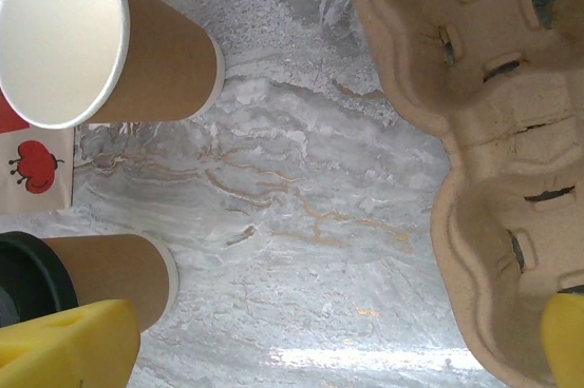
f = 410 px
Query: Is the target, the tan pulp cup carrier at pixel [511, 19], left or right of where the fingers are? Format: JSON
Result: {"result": "right"}
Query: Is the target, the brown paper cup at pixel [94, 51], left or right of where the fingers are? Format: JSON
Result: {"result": "left"}
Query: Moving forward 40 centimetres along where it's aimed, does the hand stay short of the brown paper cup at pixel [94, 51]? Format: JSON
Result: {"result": false}
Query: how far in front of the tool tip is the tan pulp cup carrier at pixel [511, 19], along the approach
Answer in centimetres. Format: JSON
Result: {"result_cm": 14.0}
